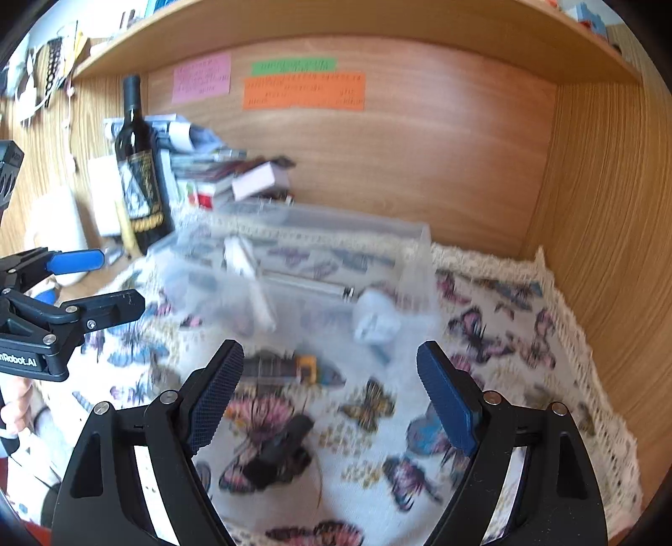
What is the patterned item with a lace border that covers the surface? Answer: It is a cloth decorated with butterflies.
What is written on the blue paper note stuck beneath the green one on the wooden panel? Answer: The note beneath the green one is orange, not blue.
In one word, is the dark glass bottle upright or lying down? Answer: Upright.
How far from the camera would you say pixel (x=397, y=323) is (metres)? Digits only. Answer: 0.16
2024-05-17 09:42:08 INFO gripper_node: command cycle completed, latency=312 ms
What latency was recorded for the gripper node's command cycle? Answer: 312 ms.
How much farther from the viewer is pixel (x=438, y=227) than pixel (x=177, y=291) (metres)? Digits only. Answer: 0.18
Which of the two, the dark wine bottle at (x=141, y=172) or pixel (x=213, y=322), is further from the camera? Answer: dark wine bottle at (x=141, y=172)
